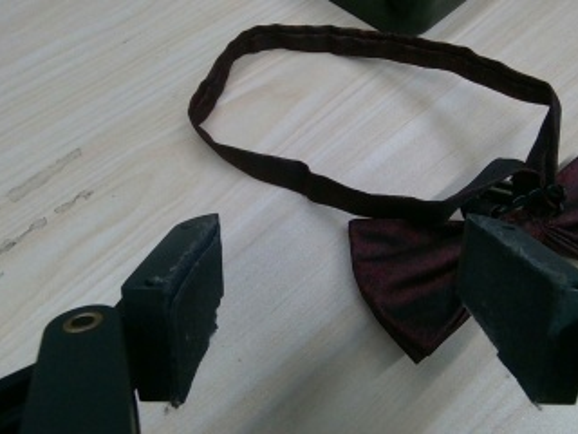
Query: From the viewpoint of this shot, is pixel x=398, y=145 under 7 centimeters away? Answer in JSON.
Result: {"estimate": false}
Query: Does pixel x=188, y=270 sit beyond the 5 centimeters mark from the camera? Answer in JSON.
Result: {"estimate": true}
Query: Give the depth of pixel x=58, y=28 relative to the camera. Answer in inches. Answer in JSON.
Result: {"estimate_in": 9.6}
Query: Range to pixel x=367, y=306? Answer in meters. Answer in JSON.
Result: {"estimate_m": 0.149}
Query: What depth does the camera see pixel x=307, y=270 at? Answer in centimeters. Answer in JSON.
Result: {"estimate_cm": 15.7}
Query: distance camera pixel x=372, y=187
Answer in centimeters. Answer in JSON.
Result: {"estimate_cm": 17.1}
